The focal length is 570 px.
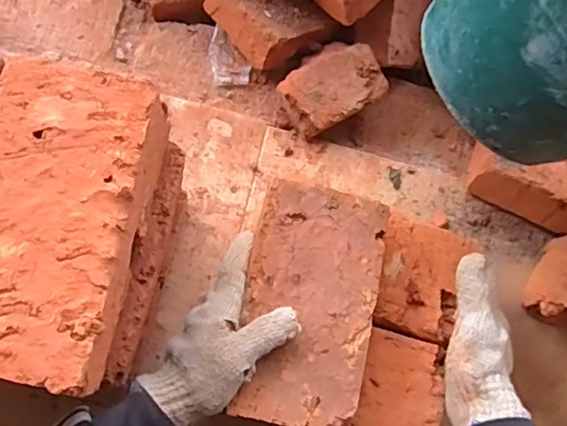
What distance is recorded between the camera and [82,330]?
0.309 metres

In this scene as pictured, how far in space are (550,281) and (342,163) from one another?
0.240 metres

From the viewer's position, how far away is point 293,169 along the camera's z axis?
62.3cm

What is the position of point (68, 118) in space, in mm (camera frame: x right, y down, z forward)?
(-134, -59, 341)

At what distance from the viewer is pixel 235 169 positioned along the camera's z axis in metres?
0.616

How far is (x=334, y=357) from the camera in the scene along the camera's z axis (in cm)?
44.6

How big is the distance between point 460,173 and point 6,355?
52.0cm

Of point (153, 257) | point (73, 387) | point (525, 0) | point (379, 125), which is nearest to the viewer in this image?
point (73, 387)

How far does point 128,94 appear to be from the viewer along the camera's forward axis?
348mm

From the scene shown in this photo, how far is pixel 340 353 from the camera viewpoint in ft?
1.465

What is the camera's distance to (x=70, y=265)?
32.0 cm

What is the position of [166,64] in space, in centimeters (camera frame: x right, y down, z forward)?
(-13.4, -17.0, 63.7)

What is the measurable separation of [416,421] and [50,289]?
0.332m

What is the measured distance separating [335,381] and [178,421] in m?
0.123

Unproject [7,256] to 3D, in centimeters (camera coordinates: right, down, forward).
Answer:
(-16.2, 2.6, 31.9)

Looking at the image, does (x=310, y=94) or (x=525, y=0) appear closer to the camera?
(x=525, y=0)

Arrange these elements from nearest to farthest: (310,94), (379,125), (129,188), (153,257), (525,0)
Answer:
(129,188) < (525,0) < (153,257) < (310,94) < (379,125)

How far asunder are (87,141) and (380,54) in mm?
392

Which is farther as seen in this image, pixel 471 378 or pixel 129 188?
pixel 471 378

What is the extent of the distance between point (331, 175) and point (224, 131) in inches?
5.00

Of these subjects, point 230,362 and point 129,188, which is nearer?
point 129,188

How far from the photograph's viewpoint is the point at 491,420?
45.3 cm

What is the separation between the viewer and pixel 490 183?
2.030 ft
